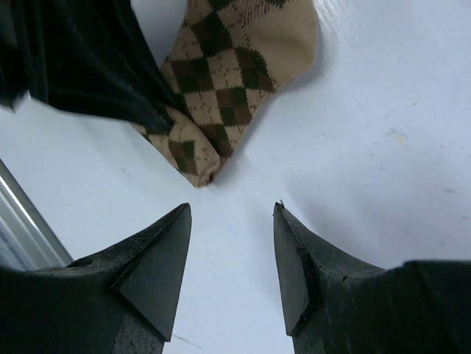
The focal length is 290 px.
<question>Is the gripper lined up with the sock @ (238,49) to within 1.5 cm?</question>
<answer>no</answer>
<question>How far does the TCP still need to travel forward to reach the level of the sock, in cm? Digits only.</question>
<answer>10.3</answer>
